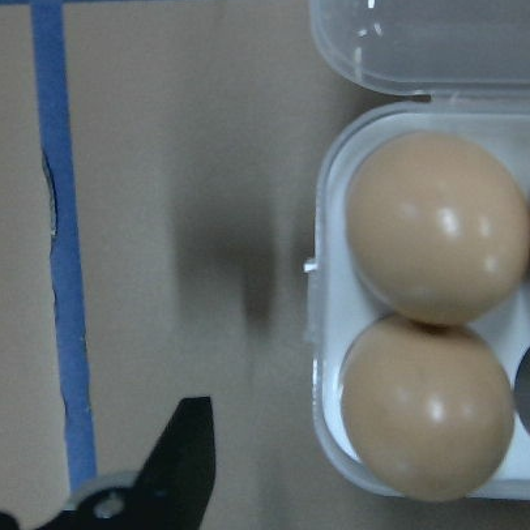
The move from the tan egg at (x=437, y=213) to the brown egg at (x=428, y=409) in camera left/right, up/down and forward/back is 0.001 m to the left, 0.043 m down and 0.009 m forward.
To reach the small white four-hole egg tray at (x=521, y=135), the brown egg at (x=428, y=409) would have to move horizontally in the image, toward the right.
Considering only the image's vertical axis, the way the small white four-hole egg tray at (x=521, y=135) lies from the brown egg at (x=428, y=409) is up.
